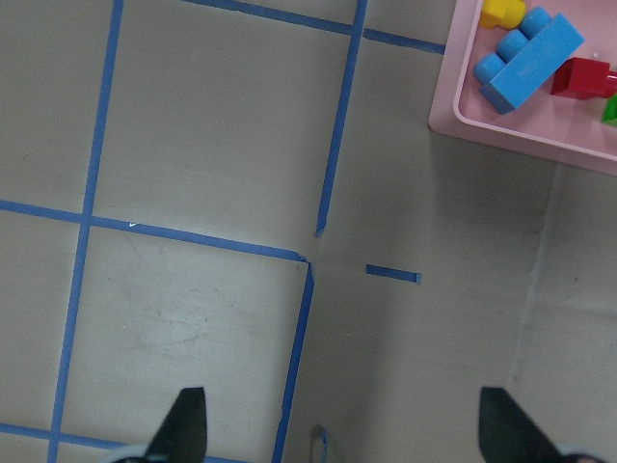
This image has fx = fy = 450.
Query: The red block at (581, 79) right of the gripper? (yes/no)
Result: yes
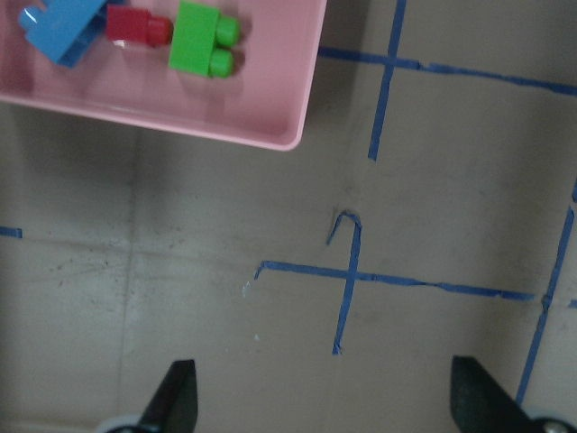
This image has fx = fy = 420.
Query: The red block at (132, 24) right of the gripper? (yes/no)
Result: no
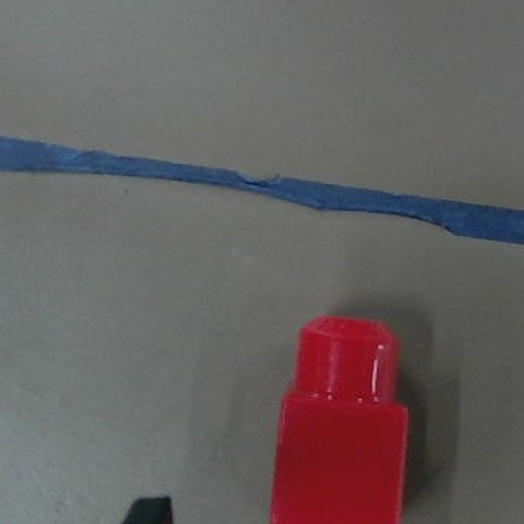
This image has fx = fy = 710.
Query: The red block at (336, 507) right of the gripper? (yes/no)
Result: no
